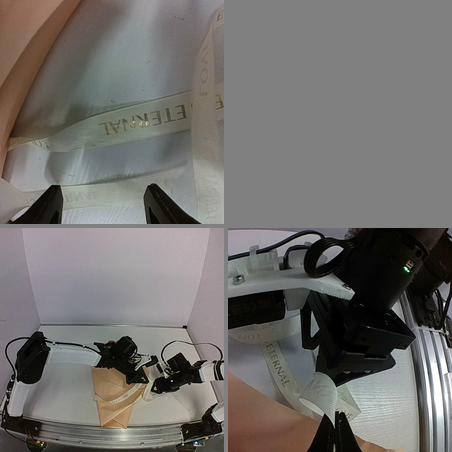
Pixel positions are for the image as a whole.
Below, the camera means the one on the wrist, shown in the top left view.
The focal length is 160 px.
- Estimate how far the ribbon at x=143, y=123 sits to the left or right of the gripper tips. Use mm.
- Should be 26mm to the right.
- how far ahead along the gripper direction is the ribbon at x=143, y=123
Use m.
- 0.031m in the pointing direction.
